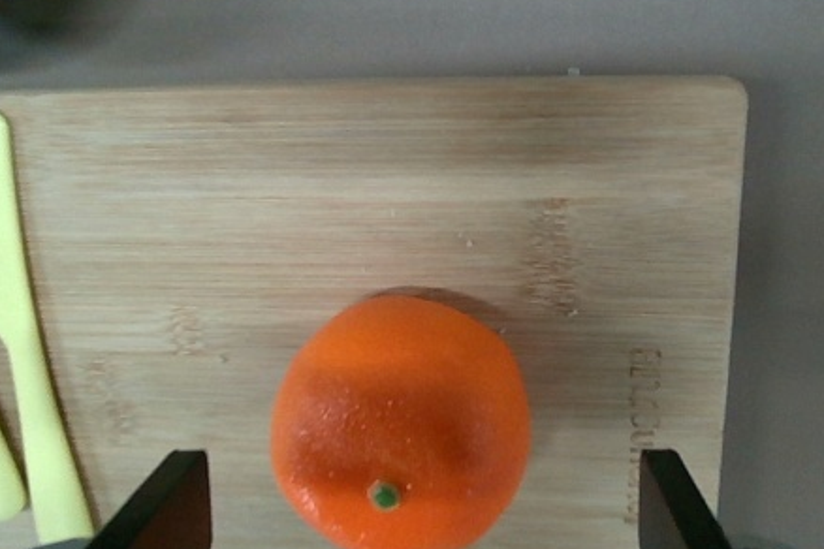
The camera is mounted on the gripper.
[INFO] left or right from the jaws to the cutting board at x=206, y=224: Left.
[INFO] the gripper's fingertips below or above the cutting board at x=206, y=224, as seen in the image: Below.
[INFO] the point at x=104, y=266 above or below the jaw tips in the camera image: Above.
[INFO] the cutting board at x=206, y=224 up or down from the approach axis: Up.
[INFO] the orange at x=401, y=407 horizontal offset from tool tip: Left: 8 mm.
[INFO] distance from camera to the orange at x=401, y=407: 188 mm.
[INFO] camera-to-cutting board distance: 233 mm.
